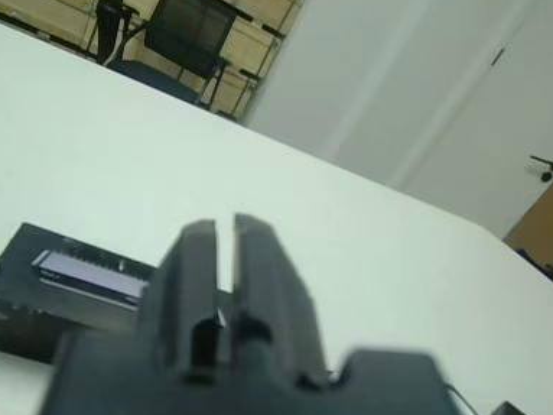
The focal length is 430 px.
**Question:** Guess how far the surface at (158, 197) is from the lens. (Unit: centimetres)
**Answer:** The surface at (158, 197) sits about 32.8 cm away.

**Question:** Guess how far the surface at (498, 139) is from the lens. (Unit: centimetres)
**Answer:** The surface at (498, 139) sits about 265.1 cm away.

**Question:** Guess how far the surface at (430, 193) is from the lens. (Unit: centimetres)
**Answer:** The surface at (430, 193) sits about 292.2 cm away.

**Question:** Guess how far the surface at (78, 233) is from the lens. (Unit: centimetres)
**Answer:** The surface at (78, 233) sits about 23.5 cm away.

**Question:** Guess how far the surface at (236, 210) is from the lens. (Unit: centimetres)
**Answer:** The surface at (236, 210) sits about 38.4 cm away.

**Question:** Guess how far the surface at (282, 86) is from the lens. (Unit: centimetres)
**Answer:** The surface at (282, 86) sits about 282.5 cm away.

